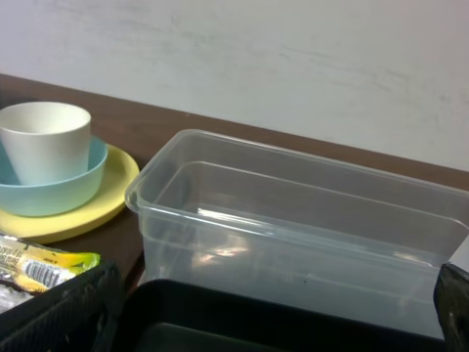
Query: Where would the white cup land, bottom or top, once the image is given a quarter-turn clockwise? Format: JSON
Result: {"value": "top"}
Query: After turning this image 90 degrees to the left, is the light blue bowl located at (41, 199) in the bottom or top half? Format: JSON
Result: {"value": "bottom"}
